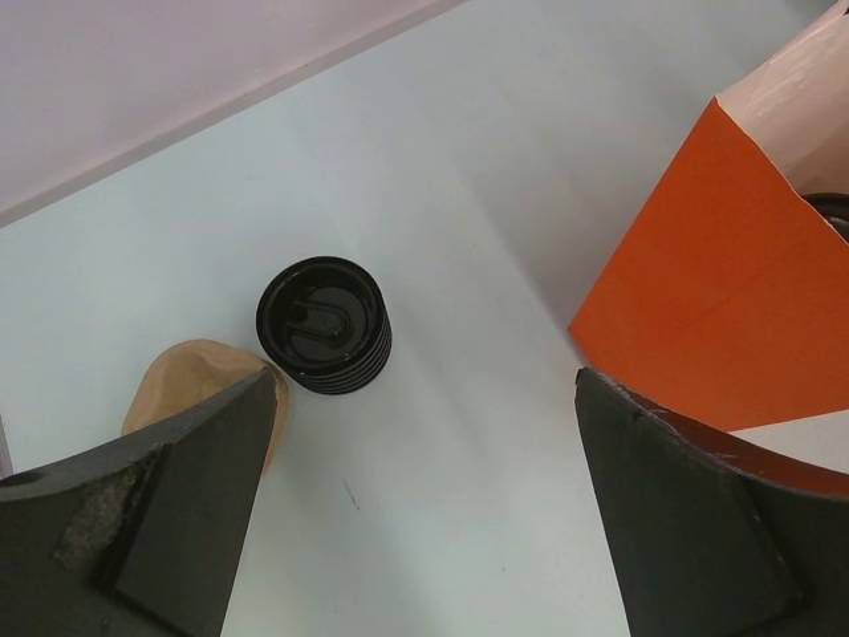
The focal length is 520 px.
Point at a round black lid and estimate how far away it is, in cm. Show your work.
Position in the image: (323, 324)
Opposite edges: (263, 347), (384, 307)
Apparent size = sqrt((384 - 263)**2 + (347 - 307)**2) = 127 px
Real size ~ 8.7 cm
Distance from the camera = focal length * real size / apparent size = 520 * 8.7 / 127 = 35.6 cm
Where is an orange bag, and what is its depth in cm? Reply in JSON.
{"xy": [715, 279], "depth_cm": 21.7}
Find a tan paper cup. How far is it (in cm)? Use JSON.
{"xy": [186, 380], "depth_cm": 38.3}
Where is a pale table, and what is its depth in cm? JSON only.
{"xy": [463, 158], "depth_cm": 47.8}
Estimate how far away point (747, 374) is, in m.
0.229
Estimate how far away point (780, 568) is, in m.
0.064
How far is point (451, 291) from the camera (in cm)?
43.8
